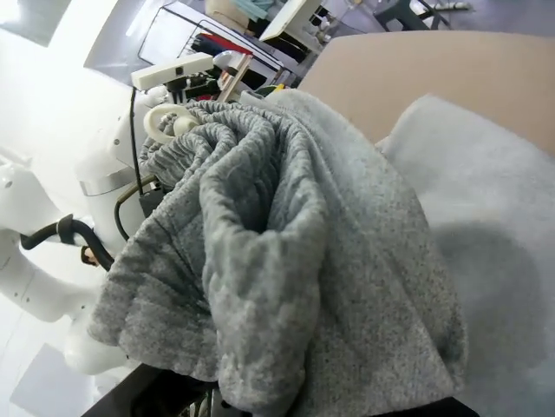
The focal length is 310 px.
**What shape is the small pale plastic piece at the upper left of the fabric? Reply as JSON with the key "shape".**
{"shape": "ring"}

**Looking at this photo, is the surface at (531,234) or the table located at (434,70) farther from where the picture was taken?**
The table located at (434,70), by depth.

**Depth comparison between the surface at (54,16) and the surface at (151,15): which is farther?**
The surface at (151,15) is the farther one.

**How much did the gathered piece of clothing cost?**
I can't tell its price from the photo.

**Tell me how much more distant the surface at (26,65) is than the surface at (47,371). Use meters.**
Looks like 1.96 meters.

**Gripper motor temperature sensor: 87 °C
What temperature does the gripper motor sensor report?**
87 °C

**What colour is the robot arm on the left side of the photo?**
The robot arm is white.

